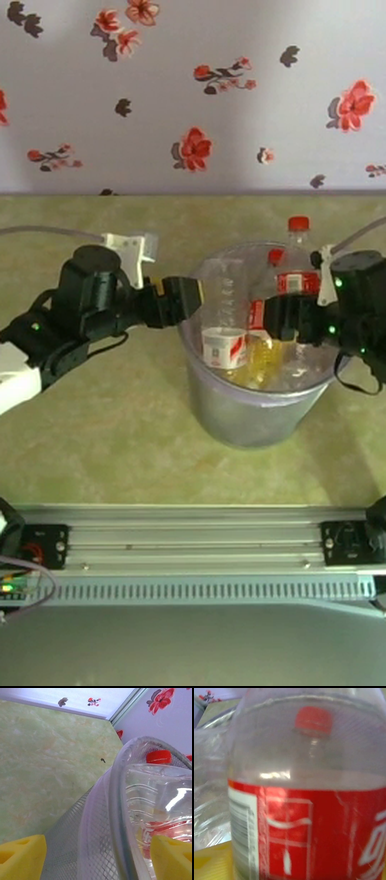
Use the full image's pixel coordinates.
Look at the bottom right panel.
[request] Quick one: depth of point [217, 713], in m? Format: JSON
[reply] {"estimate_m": 0.703}
[request] Quick one: depth of point [217, 694], in m? Format: JSON
[reply] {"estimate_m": 0.715}
[request] Quick one: depth of point [197, 714], in m? Format: JSON
[reply] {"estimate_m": 0.798}
